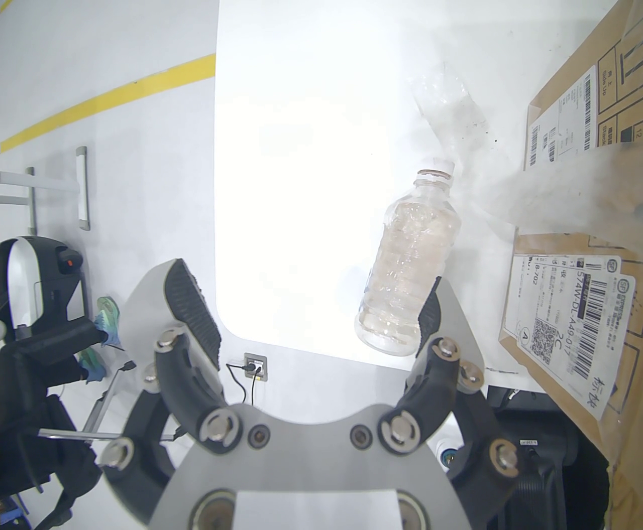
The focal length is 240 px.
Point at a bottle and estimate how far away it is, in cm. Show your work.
Location: (420, 223)
Edge pixels: (378, 350), (443, 159)
Apparent size = √((443 - 378)² + (350 - 159)²) = 202 px
Physical size ≈ 17.8 cm
Depth = focal length · physical size / apparent size = 240 · 17.8 / 202 = 21.1 cm
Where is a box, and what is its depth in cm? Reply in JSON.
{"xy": [572, 293], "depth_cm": 13.6}
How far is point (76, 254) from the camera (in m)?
1.340
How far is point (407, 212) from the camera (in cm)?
20.4
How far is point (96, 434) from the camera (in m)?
0.933
